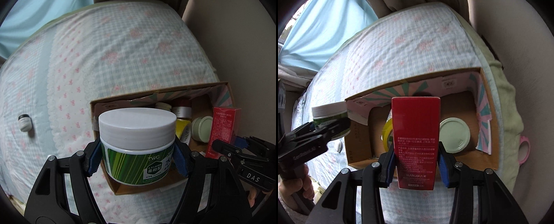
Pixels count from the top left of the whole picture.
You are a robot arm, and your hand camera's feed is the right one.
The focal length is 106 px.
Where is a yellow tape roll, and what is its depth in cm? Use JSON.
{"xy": [387, 136], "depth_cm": 18.6}
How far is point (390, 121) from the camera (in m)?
0.209
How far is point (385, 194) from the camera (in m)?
0.263
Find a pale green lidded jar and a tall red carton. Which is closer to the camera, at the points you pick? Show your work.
Pale green lidded jar: at (455, 135), depth ≈ 18.5 cm
Tall red carton: at (417, 136), depth ≈ 8.7 cm
Depths: 8.7 < 18.5
Closer: tall red carton
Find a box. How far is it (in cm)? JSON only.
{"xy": [409, 79], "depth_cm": 17.3}
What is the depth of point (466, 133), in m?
0.179
